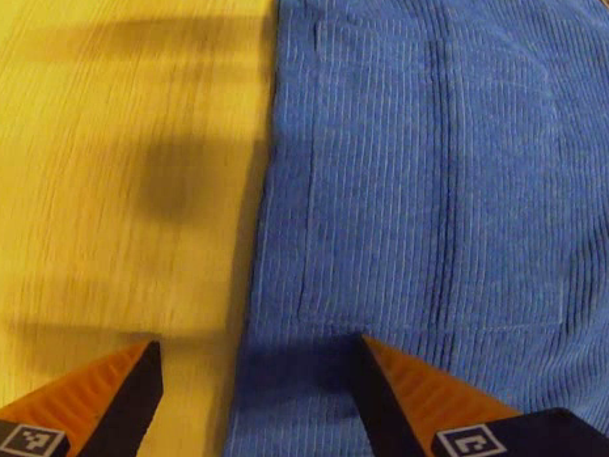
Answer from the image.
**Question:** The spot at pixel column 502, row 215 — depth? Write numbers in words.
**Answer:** Six inches.

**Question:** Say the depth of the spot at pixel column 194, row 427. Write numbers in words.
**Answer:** Six inches.

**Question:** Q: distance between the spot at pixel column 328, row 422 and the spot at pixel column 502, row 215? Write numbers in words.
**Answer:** Four inches.

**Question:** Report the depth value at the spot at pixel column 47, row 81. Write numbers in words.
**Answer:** Six inches.

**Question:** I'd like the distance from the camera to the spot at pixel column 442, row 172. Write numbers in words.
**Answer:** Six inches.

